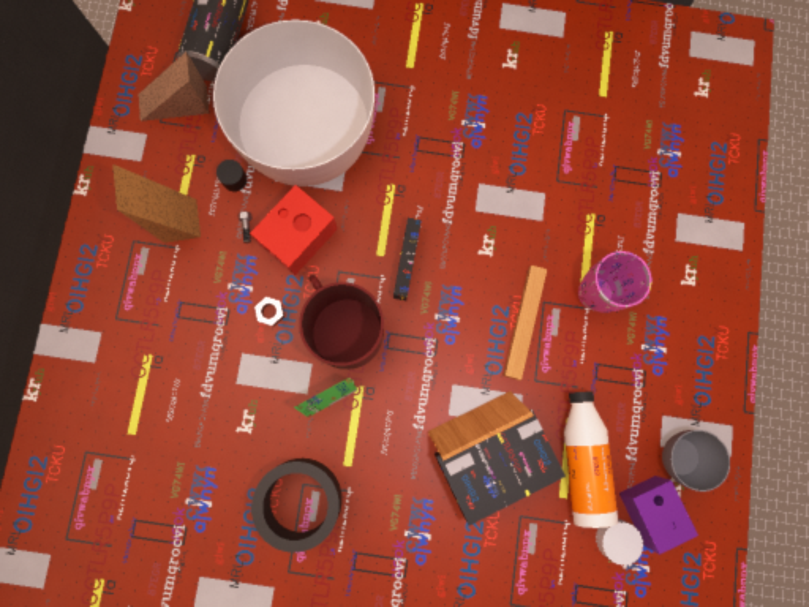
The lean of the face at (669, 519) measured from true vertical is 88 degrees.
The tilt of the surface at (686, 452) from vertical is 89 degrees.
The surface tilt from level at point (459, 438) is 64 degrees.
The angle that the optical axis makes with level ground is 81 degrees.
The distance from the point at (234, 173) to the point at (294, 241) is 13.1 centimeters.
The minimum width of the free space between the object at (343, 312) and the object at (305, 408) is 1.3 centimeters.
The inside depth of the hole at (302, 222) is 1.0 centimeters.
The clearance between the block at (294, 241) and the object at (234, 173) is 6.8 centimeters.
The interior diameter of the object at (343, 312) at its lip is 9.0 centimeters.
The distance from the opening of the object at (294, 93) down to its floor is 8.4 centimeters.
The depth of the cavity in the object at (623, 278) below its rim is 9.6 centimeters.
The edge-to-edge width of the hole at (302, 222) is 2.4 centimeters.
